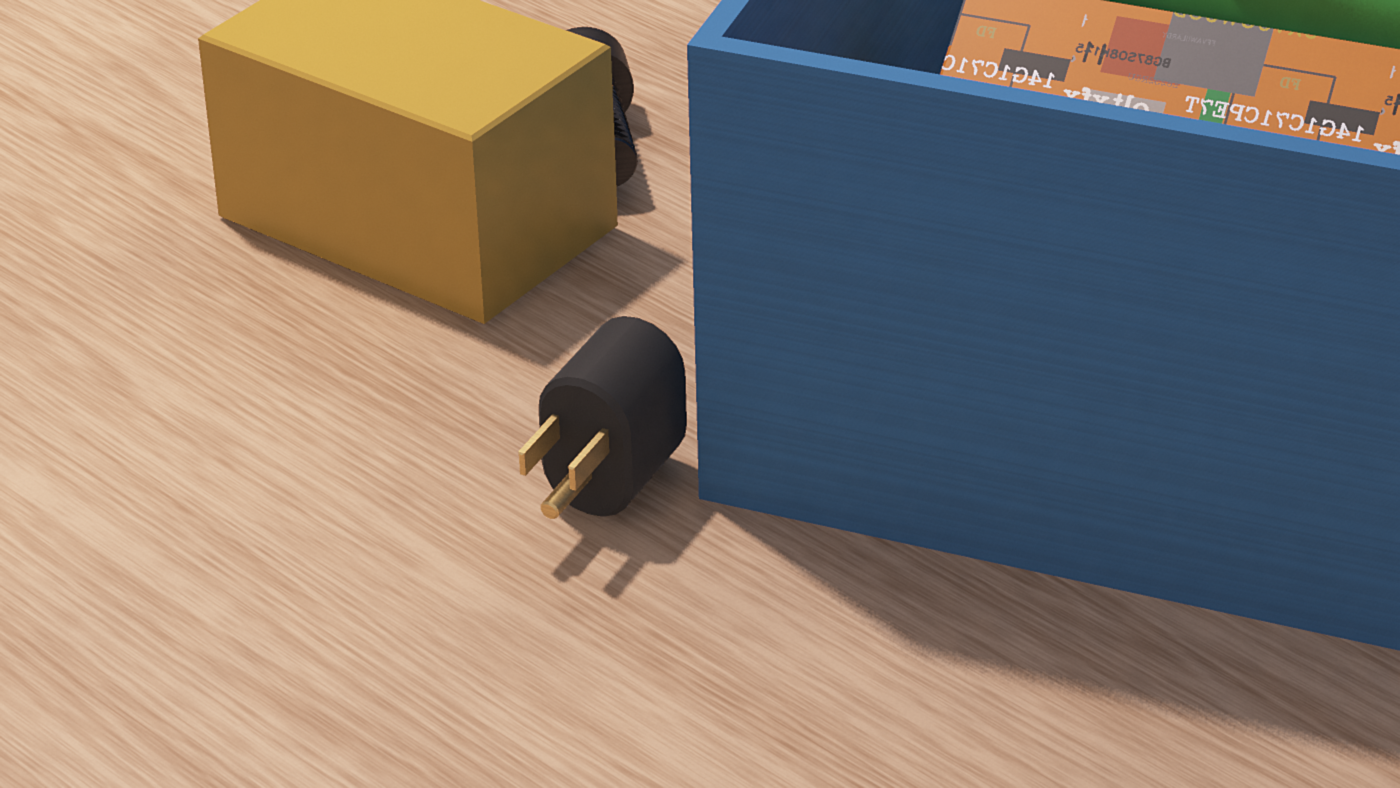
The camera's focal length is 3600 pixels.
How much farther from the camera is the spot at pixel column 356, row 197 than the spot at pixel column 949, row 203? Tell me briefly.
Something like 136 millimeters.
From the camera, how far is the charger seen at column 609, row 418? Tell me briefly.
It's about 804 millimeters away.
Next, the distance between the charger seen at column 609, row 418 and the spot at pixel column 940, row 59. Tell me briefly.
It's about 177 millimeters.
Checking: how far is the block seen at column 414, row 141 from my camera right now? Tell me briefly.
Close to 870 millimeters.
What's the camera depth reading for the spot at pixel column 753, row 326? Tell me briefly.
It's 795 millimeters away.
